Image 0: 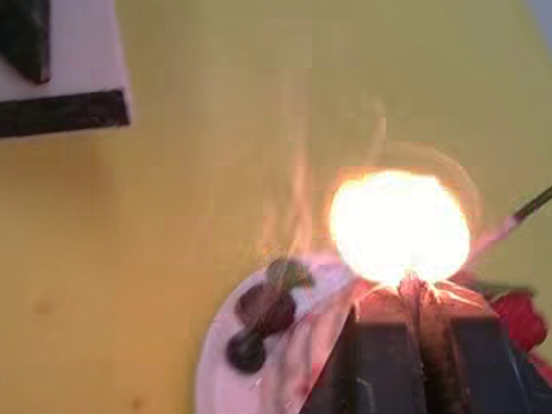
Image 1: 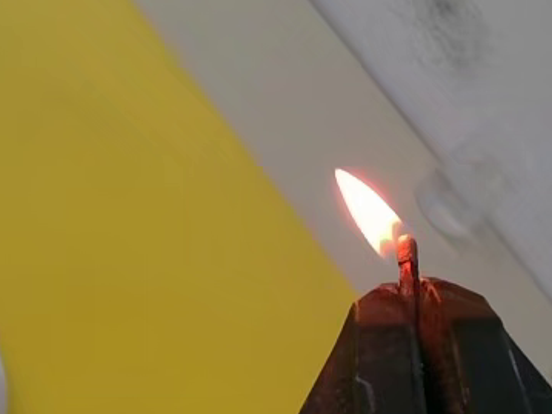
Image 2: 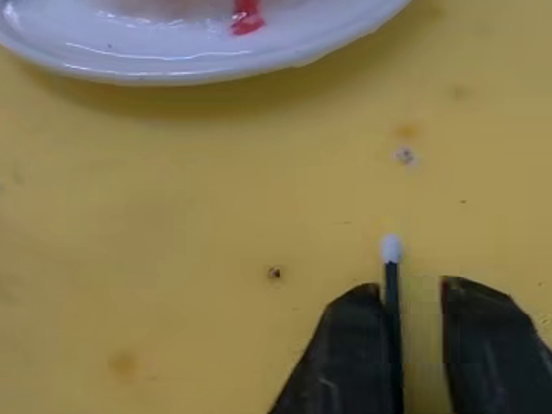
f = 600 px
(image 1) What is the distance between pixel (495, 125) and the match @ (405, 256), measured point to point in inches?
roughly 21.4 inches
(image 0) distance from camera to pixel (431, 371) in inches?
roughly 3.0 inches
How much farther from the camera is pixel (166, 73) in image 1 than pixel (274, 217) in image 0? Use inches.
6.8 inches
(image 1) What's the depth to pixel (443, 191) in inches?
roughly 21.5 inches
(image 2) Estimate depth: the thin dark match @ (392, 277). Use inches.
roughly 4.0 inches
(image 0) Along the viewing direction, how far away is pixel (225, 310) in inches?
roughly 8.2 inches
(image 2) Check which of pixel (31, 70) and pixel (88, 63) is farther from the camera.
pixel (31, 70)
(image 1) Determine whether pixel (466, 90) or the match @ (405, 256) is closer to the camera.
the match @ (405, 256)
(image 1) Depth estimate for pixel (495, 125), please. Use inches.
roughly 23.4 inches
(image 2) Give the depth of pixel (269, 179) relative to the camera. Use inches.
roughly 4.8 inches
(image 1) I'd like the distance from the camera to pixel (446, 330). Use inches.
roughly 2.9 inches
